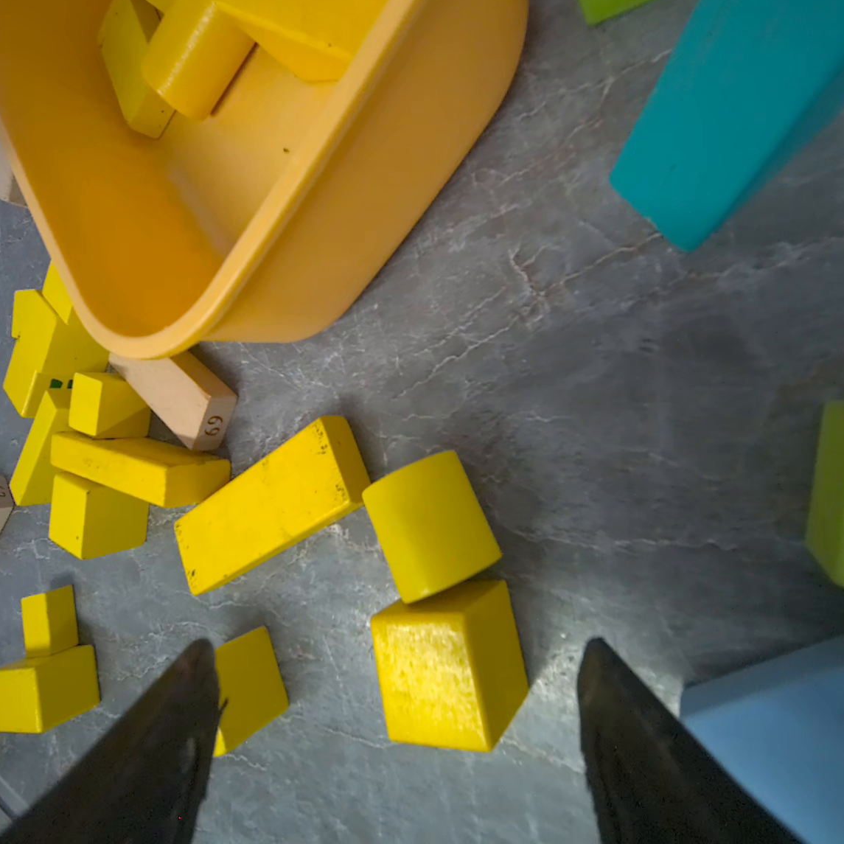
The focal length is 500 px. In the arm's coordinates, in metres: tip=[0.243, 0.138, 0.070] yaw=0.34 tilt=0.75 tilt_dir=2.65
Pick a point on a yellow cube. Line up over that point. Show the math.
Yellow cube: at (424, 510)
Spot straight below the gripper: (464, 616)
Gap right in the picture ≈ -0.012 m
Gap up in the picture ≈ 0.023 m
Picture right, in the arm's axes = (cos(yaw), sin(yaw)) = (cos(0.34), sin(0.34)) = (0.943, 0.333)
Picture up, in the arm's axes = (-sin(yaw), cos(yaw)) = (-0.333, 0.943)
Move = gap right × picture right + gap up × picture up = -0.012 × (0.943, 0.333) + 0.023 × (-0.333, 0.943) = (-0.019, 0.018) m
Target = tip + move = (0.243, 0.138) + (-0.019, 0.018) = (0.224, 0.156) m
Distance to move = √((-0.019)² + 0.018²) = 0.026 m
Lined up to begin with (within 0.02 m)? 0.026 ≥ 0.02, so no
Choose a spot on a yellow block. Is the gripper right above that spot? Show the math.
Yellow block: at (297, 492)
Spot straight below the gripper: (464, 616)
Gap right in the picture ≈ -0.066 m
Gap up in the picture ≈ 0.022 m
Picture right, in the arm's axes = (cos(yaw), sin(yaw)) = (cos(0.34), sin(0.34)) = (0.943, 0.333)
Picture up, in the arm's axes = (-sin(yaw), cos(yaw)) = (-0.333, 0.943)
Move = gap right × picture right + gap up × picture up = -0.066 × (0.943, 0.333) + 0.022 × (-0.333, 0.943) = (-0.070, -0.001) m
Target = tip + move = (0.243, 0.138) + (-0.070, -0.001) = (0.173, 0.137) m
Distance to move = √((-0.070)² + (-0.001)²) = 0.070 m
Lined up (within 0.02 m)? 0.070 ≥ 0.02, so no
